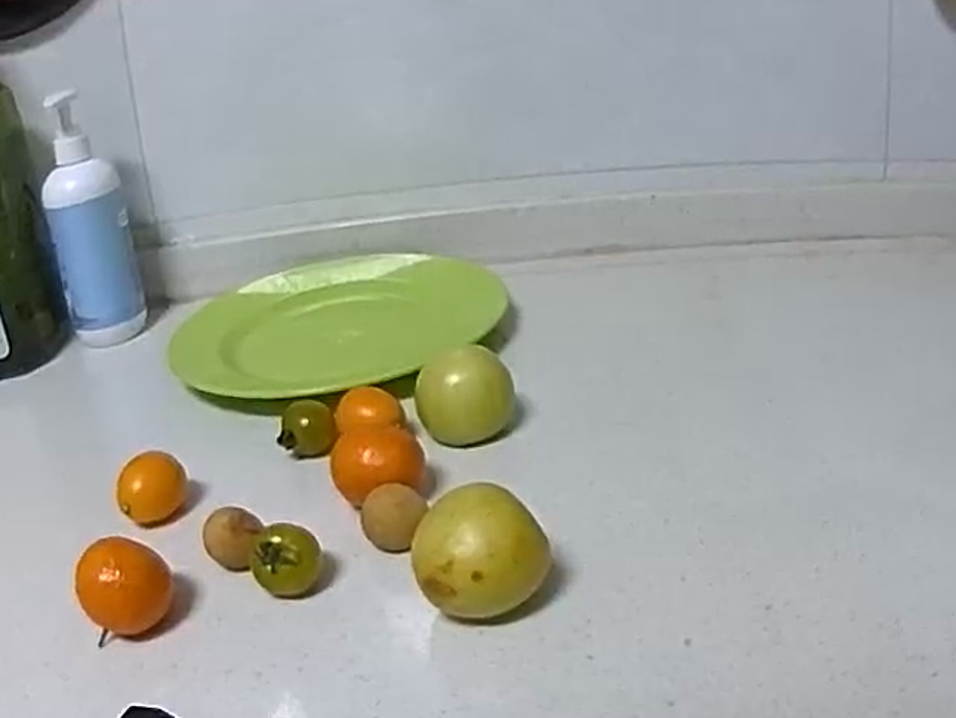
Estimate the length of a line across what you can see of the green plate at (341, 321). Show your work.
Actual size ≈ 22.1 cm
Edge pixels: (168, 363), (502, 287)
Size in pixels = √((502 - 168)² + (363 - 287)²) = 343 px
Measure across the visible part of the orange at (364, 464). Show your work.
Actual size ≈ 4.1 cm
Edge pixels: (332, 475), (419, 447)
Size in pixels = √((419 - 332)² + (475 - 447)²) = 91 px
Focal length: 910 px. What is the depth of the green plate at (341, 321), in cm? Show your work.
Distance = focal length · actual size / size in pixels = 910 · 22.1 / 343 = 58.6 cm
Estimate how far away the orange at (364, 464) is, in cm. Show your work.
Distance = focal length · actual size / size in pixels = 910 · 4.1 / 91 = 41.0 cm
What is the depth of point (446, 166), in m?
0.67
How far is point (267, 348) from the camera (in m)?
0.56
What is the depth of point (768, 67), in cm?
65.2
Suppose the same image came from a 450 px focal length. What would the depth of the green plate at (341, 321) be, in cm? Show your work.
Distance = focal length · actual size / size in pixels = 450 · 22.1 / 343 = 29.0 cm
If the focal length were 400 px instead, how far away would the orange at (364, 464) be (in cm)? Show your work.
Distance = focal length · actual size / size in pixels = 400 · 4.1 / 91 = 18.0 cm
